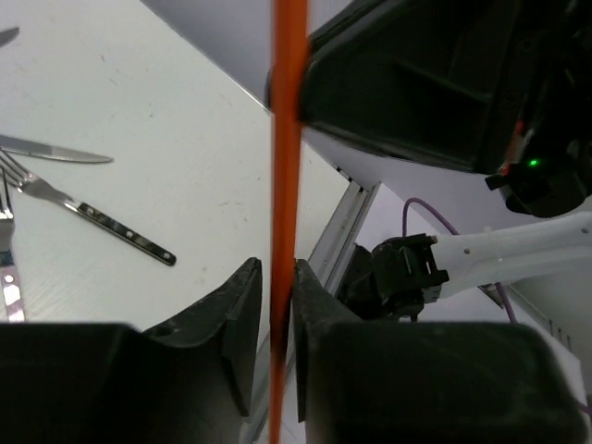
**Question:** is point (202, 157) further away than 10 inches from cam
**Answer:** yes

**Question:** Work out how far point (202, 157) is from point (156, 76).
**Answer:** 6.1 inches

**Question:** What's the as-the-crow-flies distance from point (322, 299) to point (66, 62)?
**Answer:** 20.9 inches

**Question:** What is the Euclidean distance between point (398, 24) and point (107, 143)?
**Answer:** 17.0 inches

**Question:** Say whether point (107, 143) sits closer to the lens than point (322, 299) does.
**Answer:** no

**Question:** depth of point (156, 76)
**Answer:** 21.5 inches

